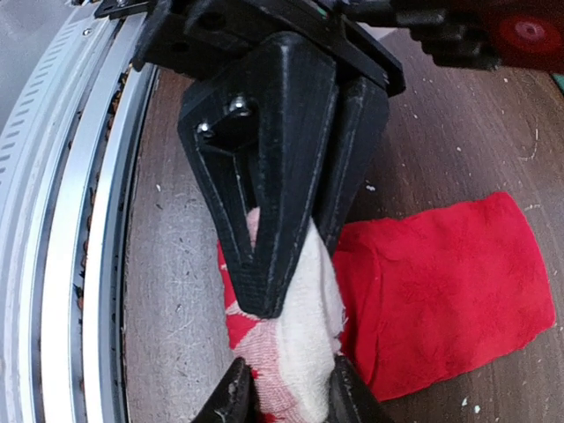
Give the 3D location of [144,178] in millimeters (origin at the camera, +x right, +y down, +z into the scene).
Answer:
(-77, -17, 149)

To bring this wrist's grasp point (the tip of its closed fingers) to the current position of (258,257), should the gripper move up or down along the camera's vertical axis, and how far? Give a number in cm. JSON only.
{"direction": "up", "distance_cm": 4.2}

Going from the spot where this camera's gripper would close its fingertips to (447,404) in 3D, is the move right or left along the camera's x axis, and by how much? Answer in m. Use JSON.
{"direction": "right", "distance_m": 0.074}

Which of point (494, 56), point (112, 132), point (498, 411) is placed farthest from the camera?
point (112, 132)

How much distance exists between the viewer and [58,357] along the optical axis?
0.11 metres

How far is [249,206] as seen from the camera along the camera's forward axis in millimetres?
96

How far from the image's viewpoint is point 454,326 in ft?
0.39

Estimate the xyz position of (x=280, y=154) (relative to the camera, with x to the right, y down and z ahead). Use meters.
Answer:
(-0.001, -0.014, 0.073)

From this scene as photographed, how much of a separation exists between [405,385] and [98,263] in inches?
6.17

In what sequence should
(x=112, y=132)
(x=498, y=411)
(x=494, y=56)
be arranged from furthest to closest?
(x=112, y=132)
(x=498, y=411)
(x=494, y=56)

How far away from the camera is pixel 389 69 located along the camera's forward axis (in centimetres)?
11.2

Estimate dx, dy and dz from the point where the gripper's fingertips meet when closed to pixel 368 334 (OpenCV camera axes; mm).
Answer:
(33, -3, 21)

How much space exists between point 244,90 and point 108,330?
123mm

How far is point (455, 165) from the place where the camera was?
15.9cm

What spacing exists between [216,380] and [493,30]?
0.505 ft

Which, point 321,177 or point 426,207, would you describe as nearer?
point 321,177

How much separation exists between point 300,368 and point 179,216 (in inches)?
3.82

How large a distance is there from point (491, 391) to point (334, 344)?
10.7 cm

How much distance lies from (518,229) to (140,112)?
0.24m

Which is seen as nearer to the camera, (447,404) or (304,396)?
(304,396)

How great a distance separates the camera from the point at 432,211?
0.467 ft

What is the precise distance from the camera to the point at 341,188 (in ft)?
0.29

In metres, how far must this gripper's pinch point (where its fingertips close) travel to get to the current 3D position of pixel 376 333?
0.04

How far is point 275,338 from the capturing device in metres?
0.08

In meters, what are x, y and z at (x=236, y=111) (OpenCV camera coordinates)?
(-0.014, -0.028, 0.080)

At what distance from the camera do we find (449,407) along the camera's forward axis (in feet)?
0.34
